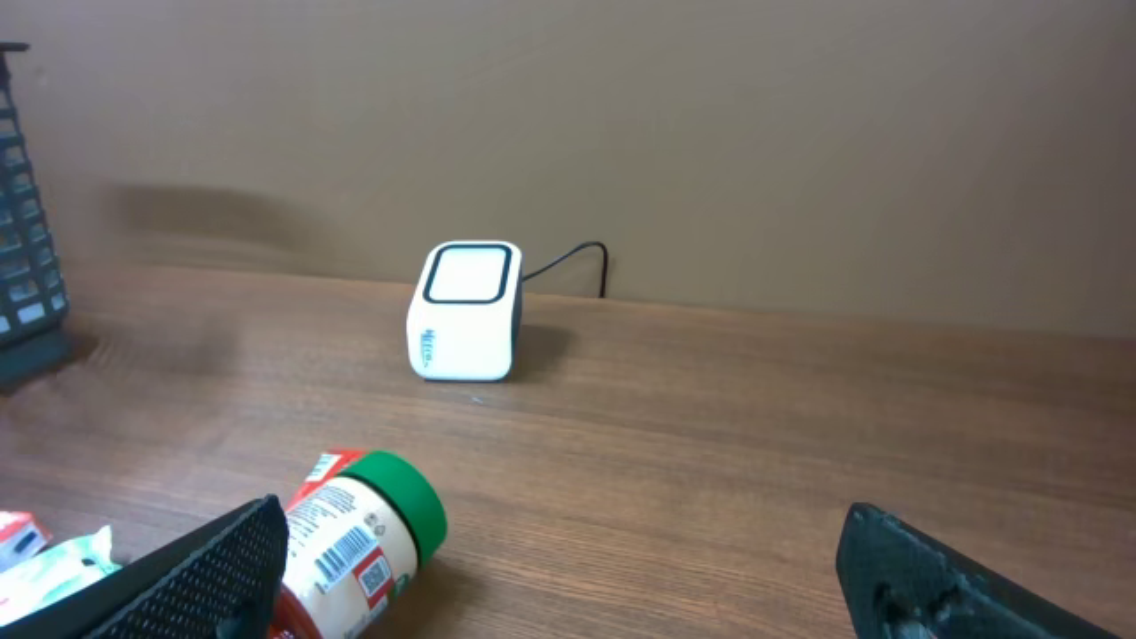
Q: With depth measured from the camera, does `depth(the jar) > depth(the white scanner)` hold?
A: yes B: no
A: B
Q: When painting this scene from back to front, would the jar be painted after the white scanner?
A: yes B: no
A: A
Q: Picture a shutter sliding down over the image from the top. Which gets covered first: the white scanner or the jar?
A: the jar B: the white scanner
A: B
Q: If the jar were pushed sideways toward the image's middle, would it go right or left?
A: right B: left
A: A
